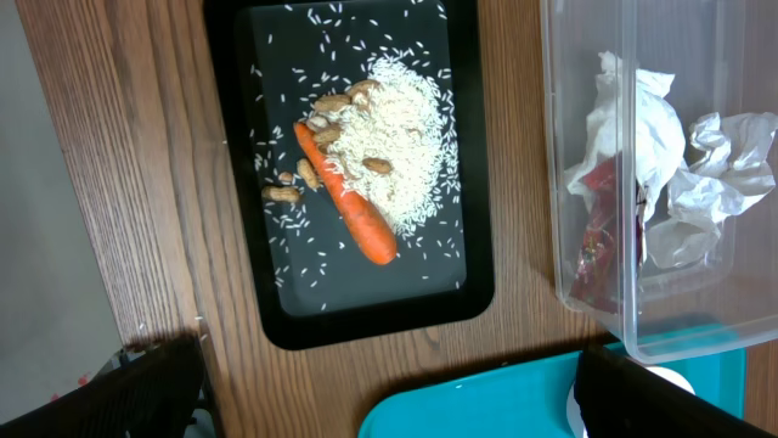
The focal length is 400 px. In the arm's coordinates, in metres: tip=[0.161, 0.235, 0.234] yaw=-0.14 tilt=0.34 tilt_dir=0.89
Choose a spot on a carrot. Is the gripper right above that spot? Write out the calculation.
Carrot: pixel (371, 232)
Where the gripper would land: (336, 214)
Error right in the image ≈ 0.026 m
Error up in the image ≈ -0.012 m
Image right, in the arm's axes = (cos(yaw), sin(yaw)) = (cos(-0.14), sin(-0.14)) = (0.990, -0.140)
Image up, in the arm's axes = (-sin(yaw), cos(yaw)) = (0.140, 0.990)
Move = error right · image right + error up · image up = 0.026 · (0.990, -0.140) + (-0.012) · (0.140, 0.990) = (0.024, -0.016) m
New position = tip + move = (0.161, 0.235) + (0.024, -0.016) = (0.185, 0.219) m
Length of the move = √(0.024² + (-0.016)²) = 0.029 m
Lined up (within 0.02 m)? 0.029 ≥ 0.02, so no
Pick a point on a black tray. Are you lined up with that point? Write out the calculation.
Black tray: pixel (368, 299)
Where the gripper would land: (336, 214)
Error right in the image ≈ 0.028 m
Error up in the image ≈ -0.076 m
Image right, in the arm's axes = (cos(yaw), sin(yaw)) = (cos(-0.14), sin(-0.14)) = (0.990, -0.140)
Image up, in the arm's axes = (-sin(yaw), cos(yaw)) = (0.140, 0.990)
Move = error right · image right + error up · image up = 0.028 · (0.990, -0.140) + (-0.076) · (0.140, 0.990) = (0.017, -0.079) m
New position = tip + move = (0.161, 0.235) + (0.017, -0.079) = (0.178, 0.156) m
Length of the move = √(0.017² + (-0.079)²) = 0.081 m
Lined up (within 0.02 m)? 0.081 ≥ 0.02, so no
